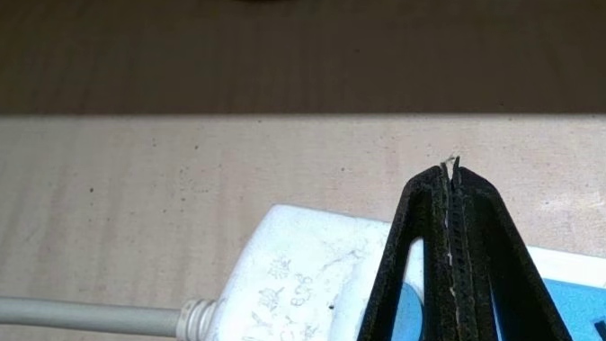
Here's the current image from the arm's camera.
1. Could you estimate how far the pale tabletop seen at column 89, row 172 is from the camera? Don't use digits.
twenty-two centimetres
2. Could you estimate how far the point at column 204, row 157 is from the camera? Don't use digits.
twenty-two centimetres
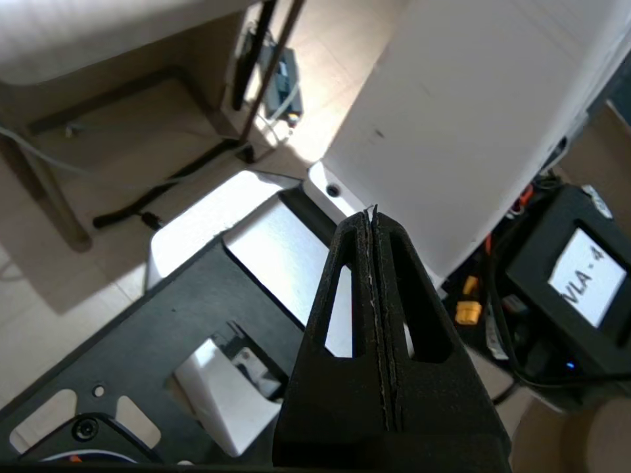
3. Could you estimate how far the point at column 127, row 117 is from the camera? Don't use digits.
one hundred centimetres
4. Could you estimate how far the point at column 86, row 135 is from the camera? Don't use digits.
ninety-six centimetres
